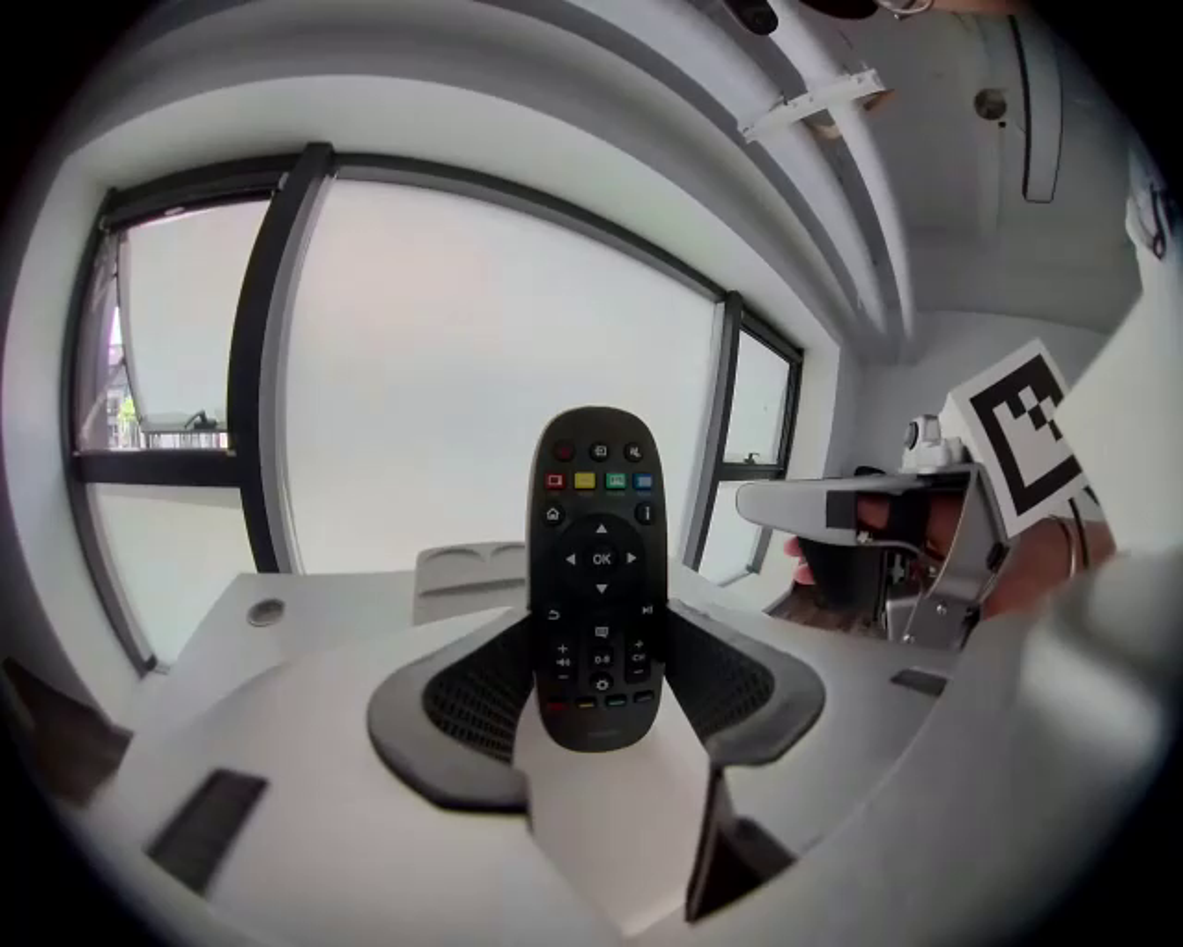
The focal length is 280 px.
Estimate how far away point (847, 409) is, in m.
1.642
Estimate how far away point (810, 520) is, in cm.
12.2
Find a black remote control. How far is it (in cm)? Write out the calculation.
Position in the image: (597, 491)
Edge pixels: (529, 579), (666, 579)
Apparent size = 666 - 529 = 137 px
Real size ~ 4.6 cm
Depth = focal length * real size / apparent size = 280 * 4.6 / 137 = 9.4 cm
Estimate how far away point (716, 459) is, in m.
1.244
